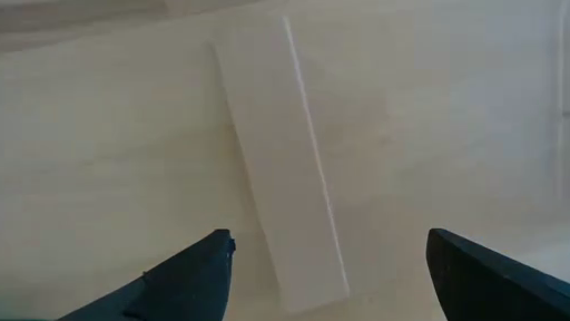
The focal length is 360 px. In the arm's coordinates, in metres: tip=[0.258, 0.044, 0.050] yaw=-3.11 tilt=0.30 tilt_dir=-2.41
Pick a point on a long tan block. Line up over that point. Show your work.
Long tan block: pixel (281, 163)
Spot straight below the gripper: (286, 206)
Offset right in the picture ~ -0.002 m
Offset up in the picture ~ 0.020 m
Picture right, in the arm's axes = (cos(yaw), sin(yaw)) = (cos(-3.11), sin(-3.11)) = (-1.000, -0.032)
Picture up, in the arm's axes = (-sin(yaw), cos(yaw)) = (0.032, -1.000)
Move = offset right * picture right + offset up * picture up = -0.002 * (-1.000, -0.032) + 0.020 * (0.032, -1.000) = (0.003, -0.020) m
Target = tip + move = (0.258, 0.044) + (0.003, -0.020) = (0.261, 0.024) m
Distance to move = sqrt(0.003**2 + (-0.020)**2) = 0.02022 m
Lined up already (within 0.02 m)? 0.02022 >= 0.02, so no
